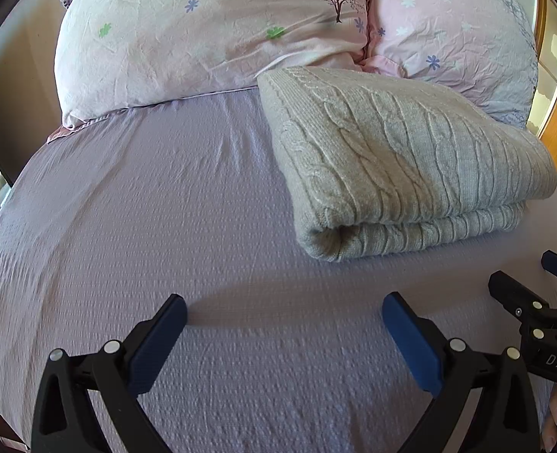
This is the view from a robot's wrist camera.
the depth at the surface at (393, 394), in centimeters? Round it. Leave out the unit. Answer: 7
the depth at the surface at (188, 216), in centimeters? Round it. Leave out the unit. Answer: 13
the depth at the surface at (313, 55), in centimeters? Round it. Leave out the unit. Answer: 22
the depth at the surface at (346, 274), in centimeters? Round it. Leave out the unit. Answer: 11
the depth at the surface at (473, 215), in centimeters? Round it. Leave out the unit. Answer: 11
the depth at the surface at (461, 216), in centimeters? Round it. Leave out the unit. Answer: 12
